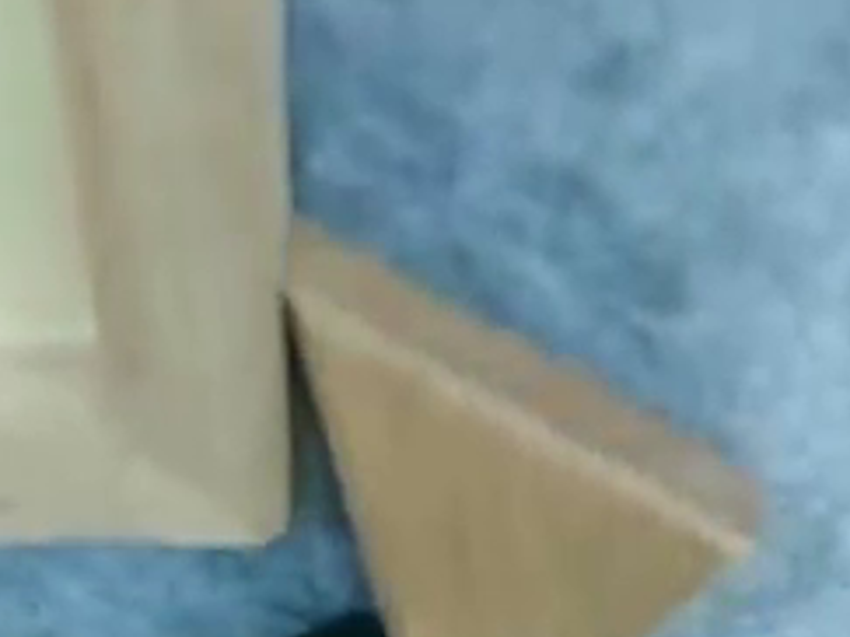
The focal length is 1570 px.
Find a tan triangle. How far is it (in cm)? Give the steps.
Location: (519, 512)
Edge pixels: (350, 515), (656, 415)
Span in the image = √((656 − 350)² + (515 − 415)²) = 322 px
True span ≈ 2.0 cm
Depth = focal length × true span / span in the image = 1570 × 2.0 / 322 = 9.8 cm
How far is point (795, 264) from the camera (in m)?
0.093
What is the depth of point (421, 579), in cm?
9.7
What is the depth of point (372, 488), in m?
0.092
